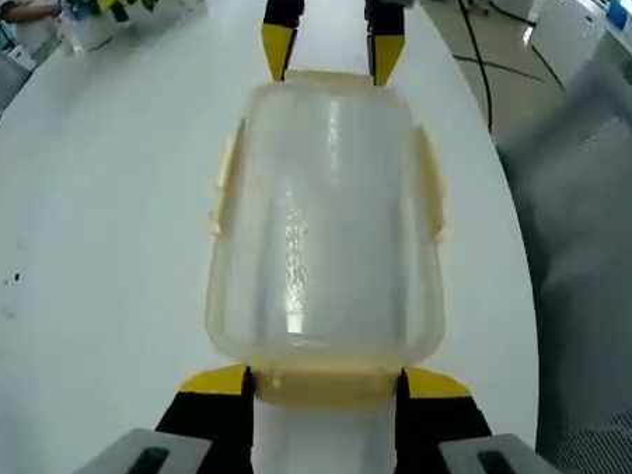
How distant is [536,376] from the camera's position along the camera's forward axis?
0.18 m

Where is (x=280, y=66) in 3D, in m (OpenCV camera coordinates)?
(-0.024, -0.110, 0.169)

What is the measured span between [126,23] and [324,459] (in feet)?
3.04

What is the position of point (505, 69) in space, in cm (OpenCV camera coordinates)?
(140.8, -125.0, 162.0)

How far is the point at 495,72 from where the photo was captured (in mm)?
1594

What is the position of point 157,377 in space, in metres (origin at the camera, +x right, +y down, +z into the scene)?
(-0.130, 0.115, 0.198)

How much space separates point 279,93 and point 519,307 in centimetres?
25.7

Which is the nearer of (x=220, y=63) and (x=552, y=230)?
(x=552, y=230)

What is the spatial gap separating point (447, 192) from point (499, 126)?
60.64 inches

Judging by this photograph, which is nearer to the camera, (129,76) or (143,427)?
(143,427)

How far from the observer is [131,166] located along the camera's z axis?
0.29 m

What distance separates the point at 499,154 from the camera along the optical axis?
0.28m

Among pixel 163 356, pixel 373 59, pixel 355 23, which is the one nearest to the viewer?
pixel 373 59

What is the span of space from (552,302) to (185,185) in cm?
38.0

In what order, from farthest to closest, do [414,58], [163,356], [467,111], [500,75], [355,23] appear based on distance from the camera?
[500,75] → [355,23] → [414,58] → [467,111] → [163,356]

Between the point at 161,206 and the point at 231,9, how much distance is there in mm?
482

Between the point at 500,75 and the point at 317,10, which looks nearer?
the point at 317,10

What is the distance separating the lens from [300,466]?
0.555 feet

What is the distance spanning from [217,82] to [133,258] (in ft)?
0.82

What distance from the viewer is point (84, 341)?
209mm

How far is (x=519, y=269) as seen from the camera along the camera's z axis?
224 millimetres

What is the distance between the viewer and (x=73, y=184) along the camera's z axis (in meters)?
0.29

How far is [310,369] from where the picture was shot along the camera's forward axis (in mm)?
106
